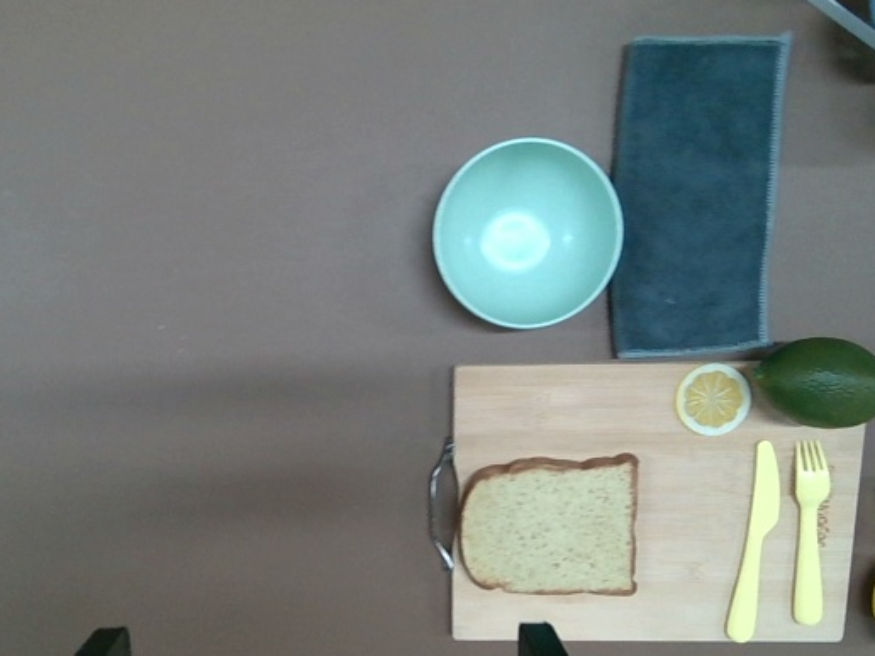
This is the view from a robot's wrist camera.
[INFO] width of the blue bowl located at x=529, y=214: 134 mm
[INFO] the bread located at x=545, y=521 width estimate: 144 mm
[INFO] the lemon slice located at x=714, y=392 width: 58 mm
